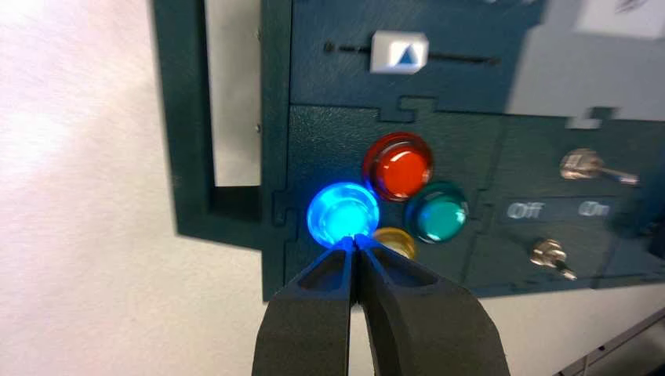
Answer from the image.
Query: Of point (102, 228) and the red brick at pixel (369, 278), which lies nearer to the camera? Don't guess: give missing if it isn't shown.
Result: missing
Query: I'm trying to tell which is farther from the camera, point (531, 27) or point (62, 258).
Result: point (62, 258)
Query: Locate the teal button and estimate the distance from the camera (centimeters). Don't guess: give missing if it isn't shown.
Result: (437, 218), 16 cm
